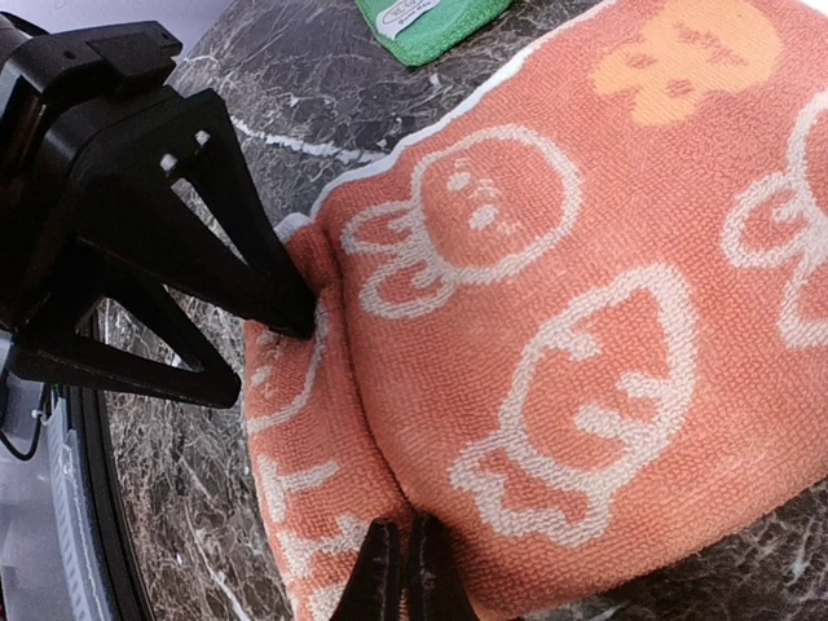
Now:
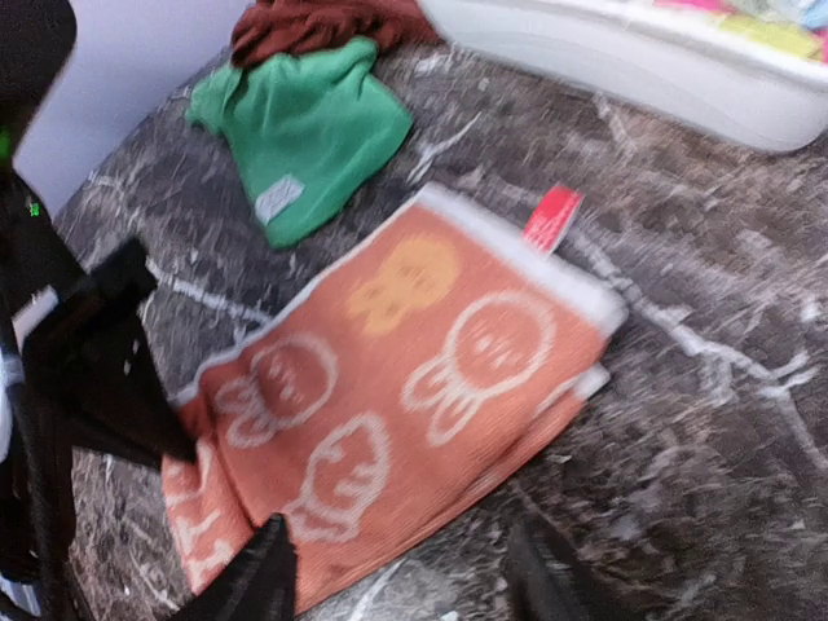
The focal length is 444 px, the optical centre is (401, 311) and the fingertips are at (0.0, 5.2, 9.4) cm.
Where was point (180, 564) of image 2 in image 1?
[251, 537]
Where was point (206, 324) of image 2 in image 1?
[305, 178]
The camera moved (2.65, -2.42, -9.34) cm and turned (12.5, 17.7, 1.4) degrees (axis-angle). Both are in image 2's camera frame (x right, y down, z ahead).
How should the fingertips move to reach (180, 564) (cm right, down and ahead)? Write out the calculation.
In image 1: (251, 537)
Lens distortion: too large to triangulate
Estimated depth ≈ 18.6 cm
Right of the camera ≈ -11.6 cm
Down from the camera ≈ 13.2 cm
Offset = (right, down, depth) − fingertips = (-11.6, 13.2, 18.6) − (0.0, 5.2, 9.4) = (-11.6, 8.0, 9.2) cm
Would the fingertips close on that exact spot? no
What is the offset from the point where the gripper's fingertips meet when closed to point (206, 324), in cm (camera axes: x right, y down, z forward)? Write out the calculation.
In image 1: (305, 178)
Lens distortion: too large to triangulate
Estimated depth ≈ 26.1 cm
Right of the camera ≈ -12.3 cm
Down from the camera ≈ 0.8 cm
Offset = (right, down, depth) − fingertips = (-12.3, 0.8, 26.1) − (0.0, 5.2, 9.4) = (-12.3, -4.4, 16.7) cm
Would the fingertips close on that exact spot? no
